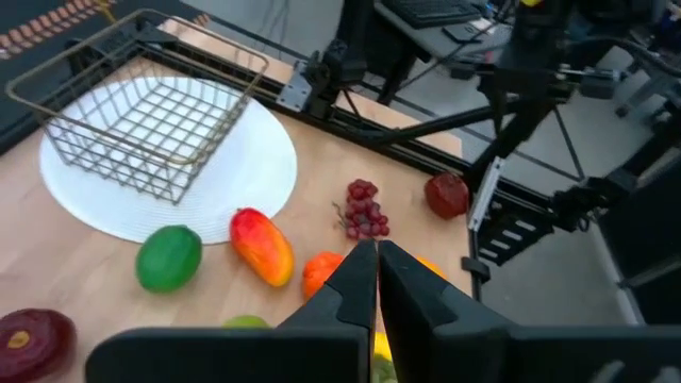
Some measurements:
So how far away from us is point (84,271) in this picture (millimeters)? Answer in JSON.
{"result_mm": 405}

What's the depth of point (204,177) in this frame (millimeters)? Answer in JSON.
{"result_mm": 542}

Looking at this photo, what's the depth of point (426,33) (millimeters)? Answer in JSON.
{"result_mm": 1056}

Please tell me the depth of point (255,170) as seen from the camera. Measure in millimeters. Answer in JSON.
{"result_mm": 585}

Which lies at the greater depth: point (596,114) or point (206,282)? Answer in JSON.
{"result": "point (596,114)"}

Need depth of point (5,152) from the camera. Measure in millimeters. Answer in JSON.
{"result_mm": 459}

